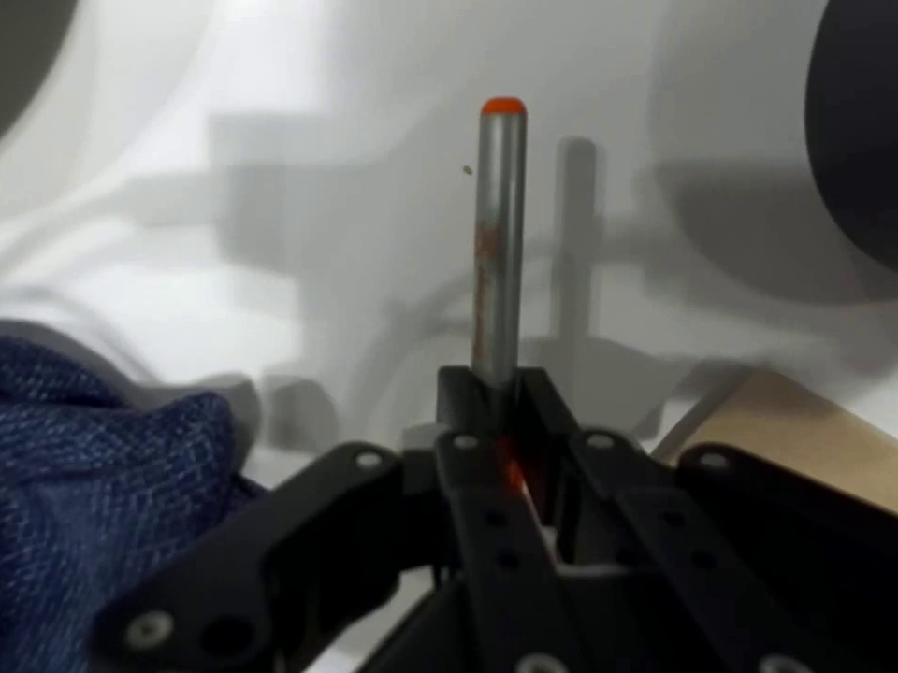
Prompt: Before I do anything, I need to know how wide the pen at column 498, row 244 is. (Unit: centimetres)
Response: 1.1 centimetres

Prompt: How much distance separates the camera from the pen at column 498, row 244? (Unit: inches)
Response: 6.0 inches

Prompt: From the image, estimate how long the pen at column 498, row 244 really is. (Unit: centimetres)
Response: 6.4 centimetres

